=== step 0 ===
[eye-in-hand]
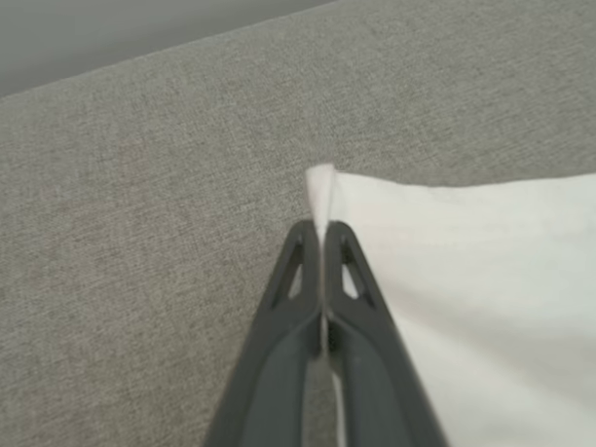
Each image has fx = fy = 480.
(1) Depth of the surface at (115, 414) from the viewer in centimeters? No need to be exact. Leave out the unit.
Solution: 13
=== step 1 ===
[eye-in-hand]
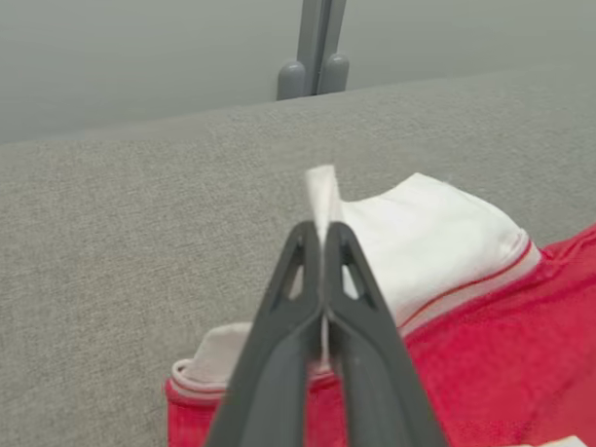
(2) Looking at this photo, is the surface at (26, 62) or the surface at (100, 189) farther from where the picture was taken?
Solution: surface at (26, 62)
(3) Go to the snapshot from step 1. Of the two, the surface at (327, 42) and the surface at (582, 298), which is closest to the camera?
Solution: surface at (582, 298)
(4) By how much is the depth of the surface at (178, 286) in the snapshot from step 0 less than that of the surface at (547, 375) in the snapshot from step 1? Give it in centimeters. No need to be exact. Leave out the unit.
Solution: 5
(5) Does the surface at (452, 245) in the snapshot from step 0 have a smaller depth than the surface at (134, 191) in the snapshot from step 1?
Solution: yes
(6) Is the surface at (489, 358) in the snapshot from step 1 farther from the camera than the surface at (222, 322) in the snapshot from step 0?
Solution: yes
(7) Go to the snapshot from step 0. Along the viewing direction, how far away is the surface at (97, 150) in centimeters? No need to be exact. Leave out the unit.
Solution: 18
